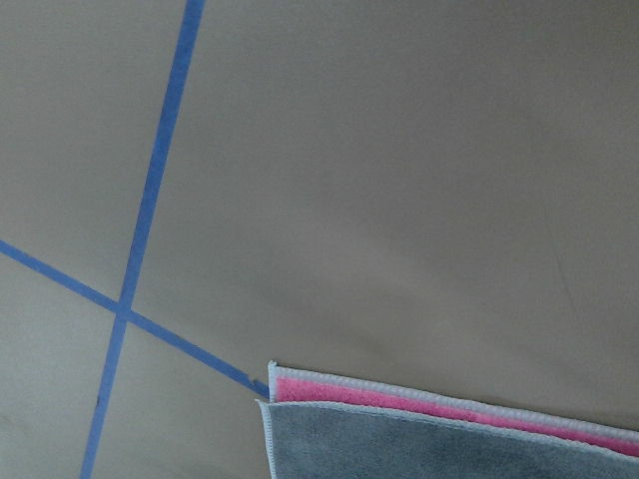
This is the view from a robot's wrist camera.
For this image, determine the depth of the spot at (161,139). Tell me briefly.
Looks like 27.5 centimetres.
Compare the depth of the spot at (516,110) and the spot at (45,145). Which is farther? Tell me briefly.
The spot at (45,145), I'd say.
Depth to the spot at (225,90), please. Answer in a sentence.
That's 25.4 centimetres.
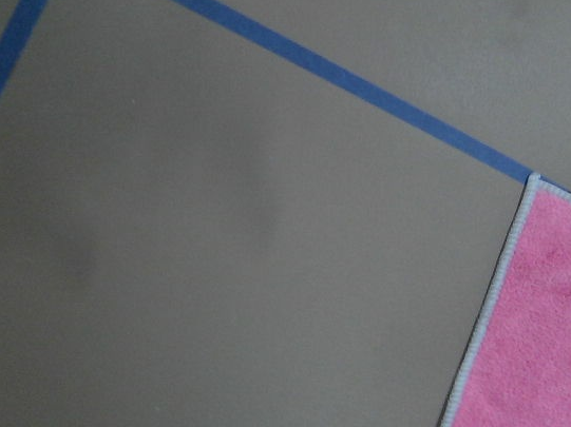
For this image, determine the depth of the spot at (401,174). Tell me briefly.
Looks like 26.6 centimetres.
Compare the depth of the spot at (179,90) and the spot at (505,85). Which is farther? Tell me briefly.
The spot at (505,85), I'd say.
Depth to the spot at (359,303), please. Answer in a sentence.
That's 26.1 centimetres.
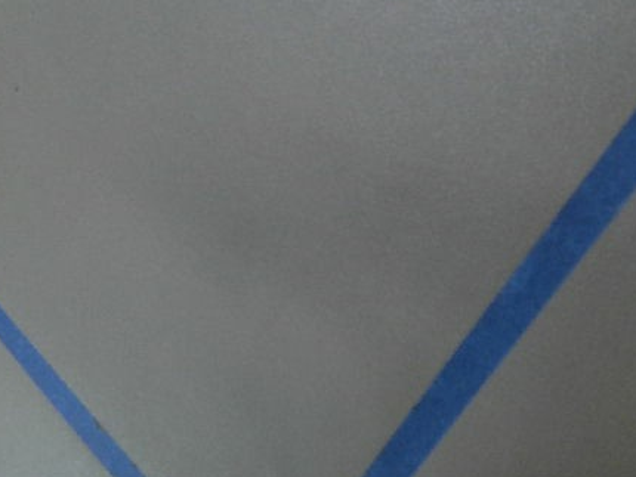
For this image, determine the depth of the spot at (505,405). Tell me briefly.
Looks like 15.7 centimetres.
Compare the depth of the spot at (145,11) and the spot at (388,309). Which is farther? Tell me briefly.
The spot at (145,11), I'd say.
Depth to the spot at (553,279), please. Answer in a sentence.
That's 15.2 centimetres.
